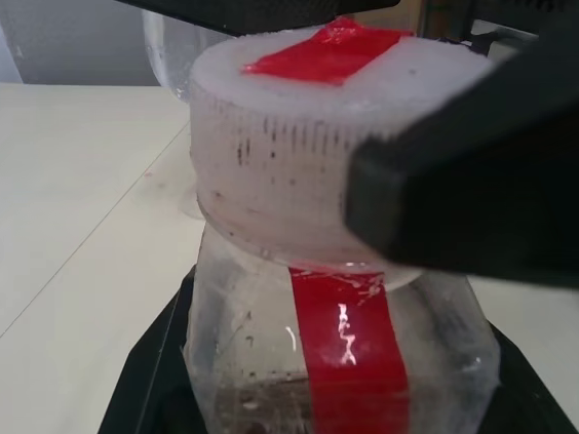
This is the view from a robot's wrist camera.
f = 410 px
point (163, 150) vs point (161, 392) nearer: point (161, 392)
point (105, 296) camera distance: 261 mm
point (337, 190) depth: 61 mm
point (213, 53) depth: 66 mm
